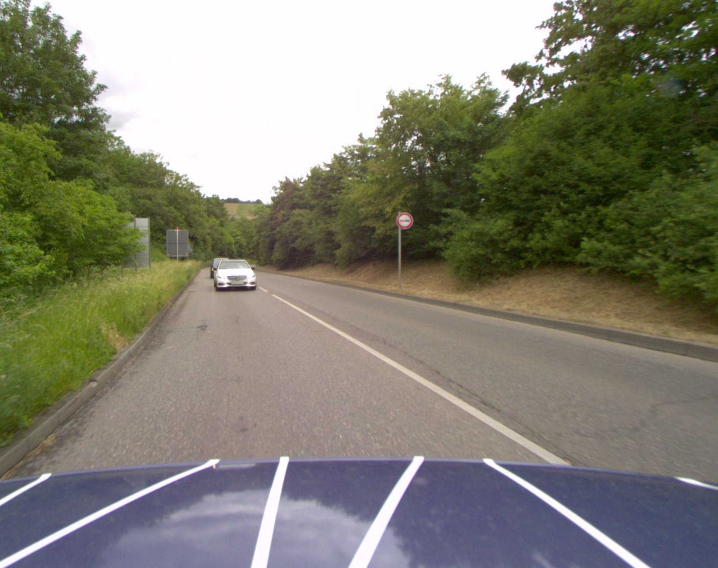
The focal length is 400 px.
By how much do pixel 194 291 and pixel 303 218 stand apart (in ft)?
63.6

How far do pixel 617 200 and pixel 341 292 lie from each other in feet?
32.1

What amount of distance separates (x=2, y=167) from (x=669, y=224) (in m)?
13.9

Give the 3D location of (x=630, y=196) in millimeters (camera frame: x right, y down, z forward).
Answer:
(5979, -2034, 10284)

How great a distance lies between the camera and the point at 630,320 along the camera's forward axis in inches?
343

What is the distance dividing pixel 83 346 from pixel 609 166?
36.3ft

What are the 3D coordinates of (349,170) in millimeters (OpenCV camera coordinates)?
(-855, -7443, 25966)

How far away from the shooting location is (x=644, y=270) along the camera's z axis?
821 centimetres

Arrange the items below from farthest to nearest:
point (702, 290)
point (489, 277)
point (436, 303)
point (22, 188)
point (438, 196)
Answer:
1. point (438, 196)
2. point (489, 277)
3. point (436, 303)
4. point (22, 188)
5. point (702, 290)

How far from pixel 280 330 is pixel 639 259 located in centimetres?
687

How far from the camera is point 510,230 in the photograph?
12387 mm

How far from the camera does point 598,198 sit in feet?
32.1

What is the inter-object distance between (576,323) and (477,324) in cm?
177

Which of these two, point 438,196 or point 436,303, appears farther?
point 438,196

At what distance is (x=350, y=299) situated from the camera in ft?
48.1

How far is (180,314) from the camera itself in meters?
10.9

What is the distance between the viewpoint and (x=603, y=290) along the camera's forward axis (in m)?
10.2

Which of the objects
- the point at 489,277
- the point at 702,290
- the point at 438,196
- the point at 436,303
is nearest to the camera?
the point at 702,290

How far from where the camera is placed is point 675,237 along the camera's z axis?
26.7ft

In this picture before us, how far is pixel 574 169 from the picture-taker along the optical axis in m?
10.3

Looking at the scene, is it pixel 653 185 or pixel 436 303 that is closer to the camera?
pixel 653 185

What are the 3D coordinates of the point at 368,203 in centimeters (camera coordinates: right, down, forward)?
(24, -360, 1800)

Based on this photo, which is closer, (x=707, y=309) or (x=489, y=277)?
(x=707, y=309)
